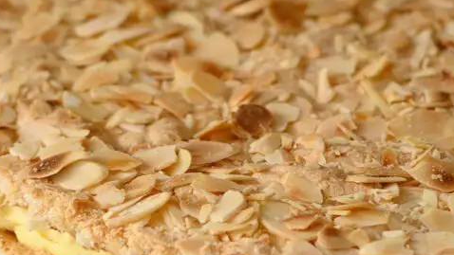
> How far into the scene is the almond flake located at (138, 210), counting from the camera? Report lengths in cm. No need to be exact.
Somewhere near 46 cm.
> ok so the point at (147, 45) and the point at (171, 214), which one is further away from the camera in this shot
I think the point at (147, 45).
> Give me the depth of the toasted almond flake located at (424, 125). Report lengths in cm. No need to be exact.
The camera is 50 cm from the toasted almond flake located at (424, 125).
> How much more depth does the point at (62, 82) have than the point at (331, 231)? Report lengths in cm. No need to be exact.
My estimate is 8 cm.
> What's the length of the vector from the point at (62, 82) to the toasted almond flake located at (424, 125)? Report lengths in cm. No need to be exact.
Estimated: 11 cm.
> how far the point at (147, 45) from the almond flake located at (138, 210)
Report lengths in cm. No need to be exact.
My estimate is 10 cm.
